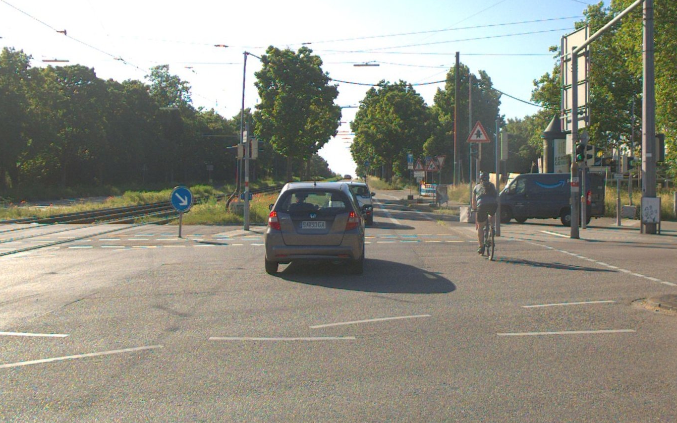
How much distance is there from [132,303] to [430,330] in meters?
3.90

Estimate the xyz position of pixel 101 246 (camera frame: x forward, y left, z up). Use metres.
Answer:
(17.99, 5.22, -0.74)

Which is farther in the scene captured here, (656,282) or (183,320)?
(656,282)

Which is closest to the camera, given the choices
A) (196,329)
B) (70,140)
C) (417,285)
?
(196,329)

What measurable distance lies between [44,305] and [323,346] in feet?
13.7

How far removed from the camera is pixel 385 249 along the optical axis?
1795 cm

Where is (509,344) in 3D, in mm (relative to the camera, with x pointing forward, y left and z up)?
(7368, -1576, -1169)

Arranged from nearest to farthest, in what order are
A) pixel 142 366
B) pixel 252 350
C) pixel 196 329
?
pixel 142 366, pixel 252 350, pixel 196 329

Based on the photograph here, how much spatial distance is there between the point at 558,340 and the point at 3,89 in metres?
65.7

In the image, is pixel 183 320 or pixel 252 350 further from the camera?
pixel 183 320

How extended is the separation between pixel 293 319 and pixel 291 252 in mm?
3948

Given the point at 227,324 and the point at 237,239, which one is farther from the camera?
the point at 237,239

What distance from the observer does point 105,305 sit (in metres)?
9.78

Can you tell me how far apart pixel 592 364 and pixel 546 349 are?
57 centimetres

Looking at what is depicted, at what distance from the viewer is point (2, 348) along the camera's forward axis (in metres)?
7.36

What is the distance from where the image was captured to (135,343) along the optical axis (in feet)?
24.8

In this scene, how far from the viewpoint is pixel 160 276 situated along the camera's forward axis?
41.9ft

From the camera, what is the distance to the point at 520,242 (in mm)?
20321

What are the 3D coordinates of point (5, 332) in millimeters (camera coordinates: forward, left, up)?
(8052, 3264, -1126)

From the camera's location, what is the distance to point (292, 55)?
48.0 m

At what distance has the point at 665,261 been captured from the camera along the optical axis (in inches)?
598

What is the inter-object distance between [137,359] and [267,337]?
53.2 inches

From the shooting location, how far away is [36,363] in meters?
6.72
